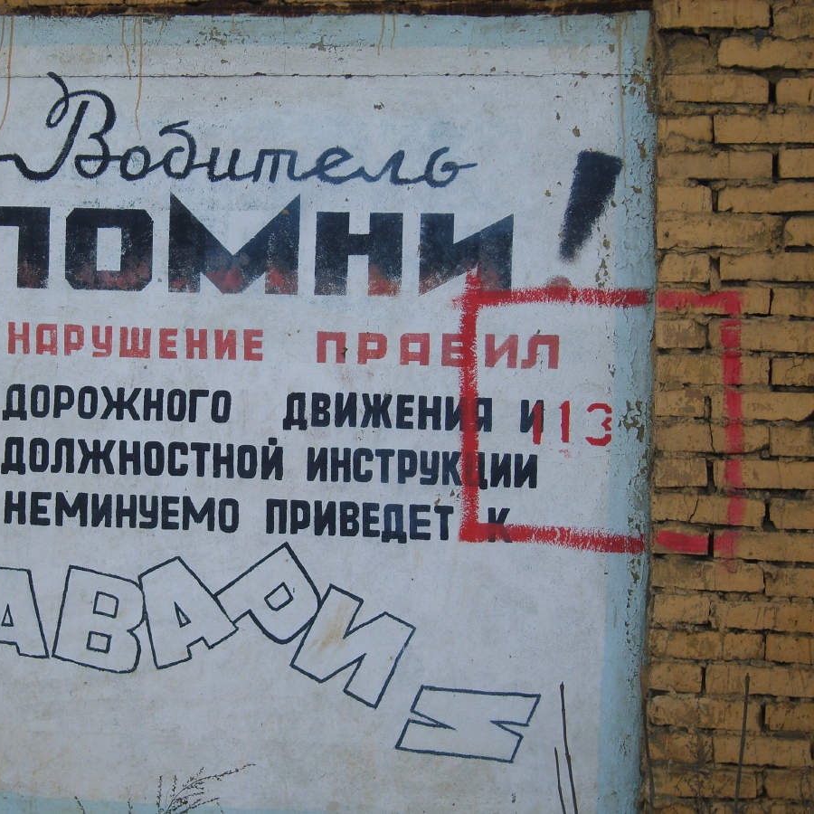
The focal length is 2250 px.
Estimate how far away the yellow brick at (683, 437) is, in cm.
519.2
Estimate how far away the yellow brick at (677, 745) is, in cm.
521.6
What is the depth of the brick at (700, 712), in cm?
520.3
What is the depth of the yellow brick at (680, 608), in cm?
524.8
